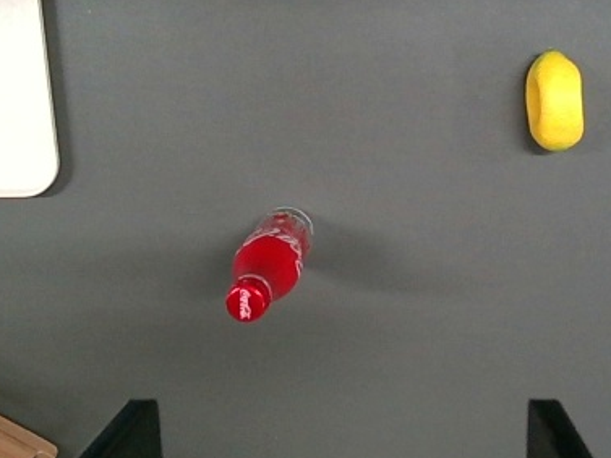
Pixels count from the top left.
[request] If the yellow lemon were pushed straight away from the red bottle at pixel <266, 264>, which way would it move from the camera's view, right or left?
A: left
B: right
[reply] B
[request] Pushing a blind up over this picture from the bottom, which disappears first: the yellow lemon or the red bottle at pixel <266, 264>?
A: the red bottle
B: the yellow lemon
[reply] A
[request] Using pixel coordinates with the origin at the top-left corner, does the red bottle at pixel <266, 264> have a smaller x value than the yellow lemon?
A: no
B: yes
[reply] B
